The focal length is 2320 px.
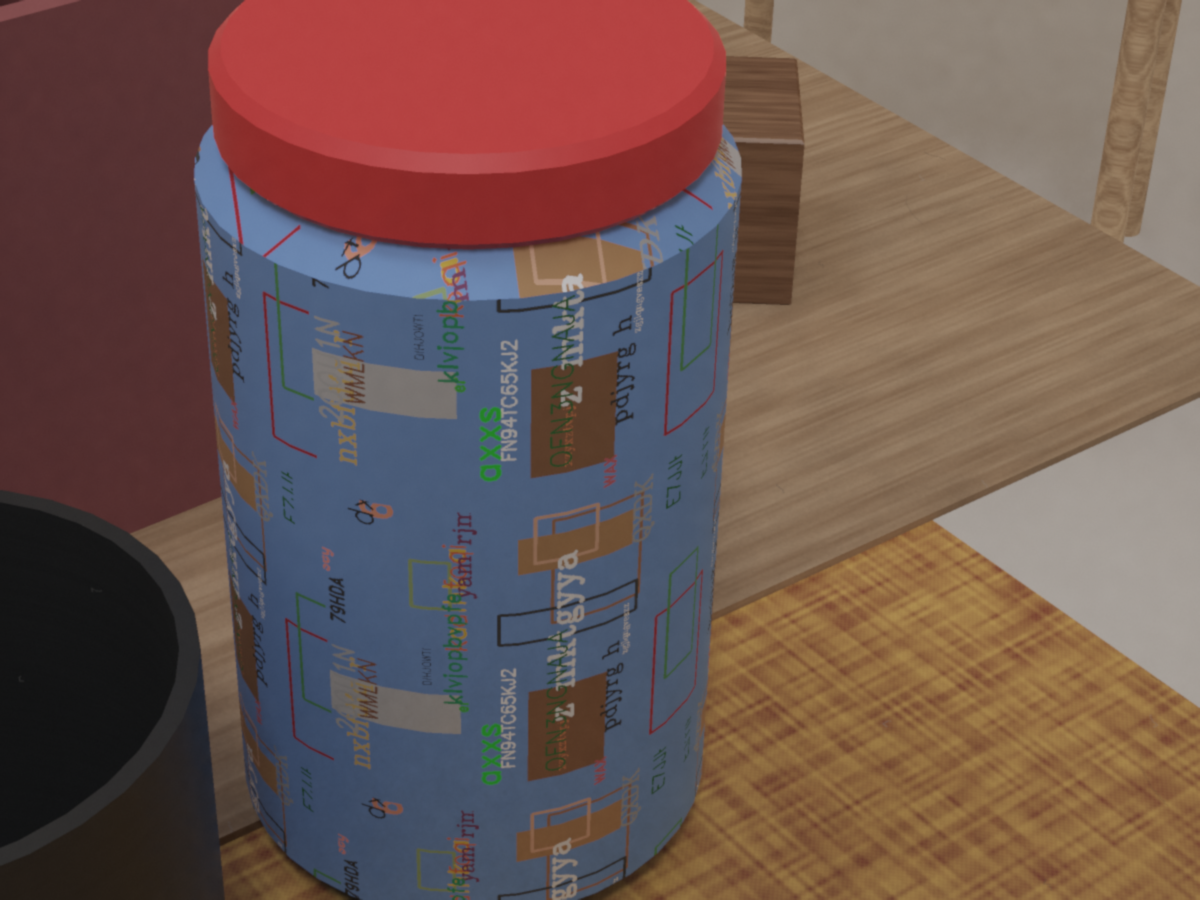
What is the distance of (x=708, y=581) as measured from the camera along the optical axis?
38.8 cm

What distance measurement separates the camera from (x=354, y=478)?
0.34 m

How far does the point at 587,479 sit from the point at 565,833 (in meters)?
0.07

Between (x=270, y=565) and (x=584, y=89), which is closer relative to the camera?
(x=584, y=89)

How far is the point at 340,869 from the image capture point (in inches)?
15.50

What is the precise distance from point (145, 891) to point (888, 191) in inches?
13.97

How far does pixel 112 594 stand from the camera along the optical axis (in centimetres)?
35.7

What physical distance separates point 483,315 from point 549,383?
0.02 meters

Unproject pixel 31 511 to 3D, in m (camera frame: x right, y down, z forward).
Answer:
(-0.087, 0.009, 0.356)

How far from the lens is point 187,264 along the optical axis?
463 mm

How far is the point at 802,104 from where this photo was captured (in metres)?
0.66

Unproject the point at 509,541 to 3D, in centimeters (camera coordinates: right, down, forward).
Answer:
(-1.4, 1.4, 34.7)

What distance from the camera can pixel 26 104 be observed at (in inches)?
16.64

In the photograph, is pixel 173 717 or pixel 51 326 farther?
pixel 51 326

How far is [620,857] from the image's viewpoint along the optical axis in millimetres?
397

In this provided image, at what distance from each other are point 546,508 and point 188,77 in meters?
0.14

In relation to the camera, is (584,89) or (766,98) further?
(766,98)

